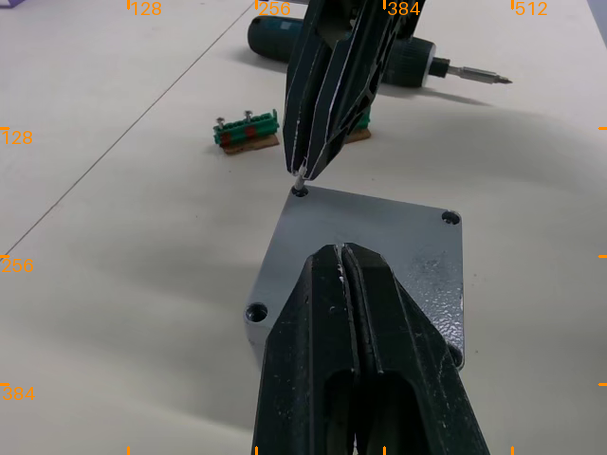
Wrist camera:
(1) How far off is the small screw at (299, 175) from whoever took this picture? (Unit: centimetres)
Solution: roughly 15.1 cm
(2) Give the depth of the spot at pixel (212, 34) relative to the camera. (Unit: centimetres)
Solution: roughly 40.0 cm
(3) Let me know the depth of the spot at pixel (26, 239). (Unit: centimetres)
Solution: roughly 22.5 cm
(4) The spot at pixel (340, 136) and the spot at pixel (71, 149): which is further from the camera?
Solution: the spot at pixel (71, 149)
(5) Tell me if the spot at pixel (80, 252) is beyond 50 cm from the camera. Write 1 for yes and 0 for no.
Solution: 0
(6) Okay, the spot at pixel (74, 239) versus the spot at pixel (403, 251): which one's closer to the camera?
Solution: the spot at pixel (403, 251)
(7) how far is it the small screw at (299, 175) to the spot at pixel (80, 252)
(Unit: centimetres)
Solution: roughly 15.1 cm
